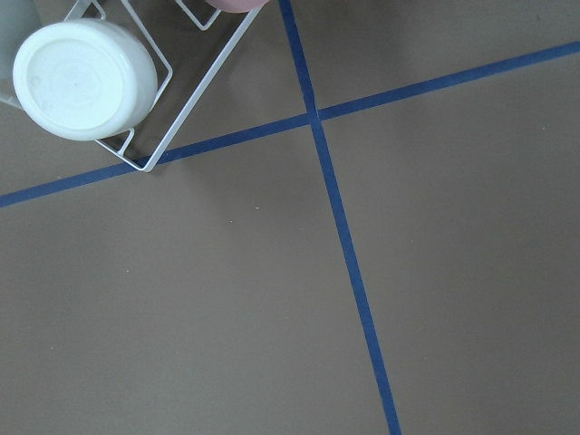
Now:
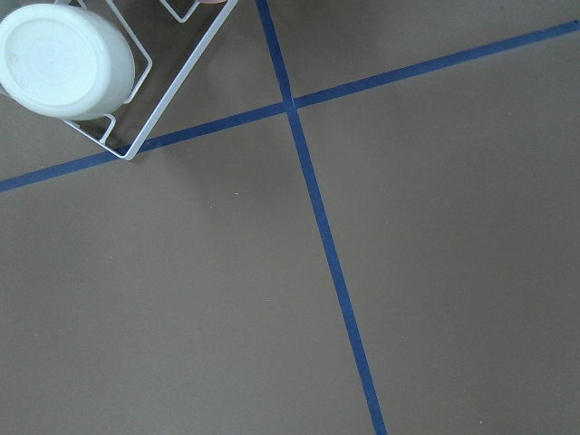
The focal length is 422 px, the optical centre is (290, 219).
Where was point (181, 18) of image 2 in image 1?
[203, 25]
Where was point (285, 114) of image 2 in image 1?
[308, 126]
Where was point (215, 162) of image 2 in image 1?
[236, 175]
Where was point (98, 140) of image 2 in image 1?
[116, 152]
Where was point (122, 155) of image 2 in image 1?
[141, 167]
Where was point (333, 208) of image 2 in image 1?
[357, 224]
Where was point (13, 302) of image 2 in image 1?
[29, 314]
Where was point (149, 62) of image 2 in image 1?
[169, 70]
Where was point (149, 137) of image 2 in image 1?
[168, 148]
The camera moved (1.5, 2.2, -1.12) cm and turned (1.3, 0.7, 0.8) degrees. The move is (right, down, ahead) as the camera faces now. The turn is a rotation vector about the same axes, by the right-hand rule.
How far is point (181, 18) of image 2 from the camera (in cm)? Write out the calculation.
Match in image 1: (203, 25)
Lens distortion: small
With the camera's turn undone = (203, 25) rotated by (-1.3, -0.7, -0.8) degrees = (196, 37)
Shift in y = 37 - 18 = 19 px
Pixels from centre = 37 - 219 = -182 px
Depth = (focal length * move down - pixels from centre * move ahead) / shift = (422 * 2.2 - (-182) * (-1.12)) / 19 = (928.4 - 203.84) / 19 = 724.56 / 19 = 38.1 cm
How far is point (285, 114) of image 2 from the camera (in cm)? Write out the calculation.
Match in image 1: (308, 126)
Lens distortion: small
With the camera's turn undone = (308, 126) rotated by (-1.3, -0.7, -0.8) degrees = (302, 136)
Shift in y = 136 - 114 = 22 px
Pixels from centre = 136 - 219 = -83 px
Depth = (focal length * move down - pixels from centre * move ahead) / shift = (422 * 2.2 - (-83) * (-1.12)) / 22 = (928.4 - 92.96) / 22 = 835.44 / 22 = 38.0 cm
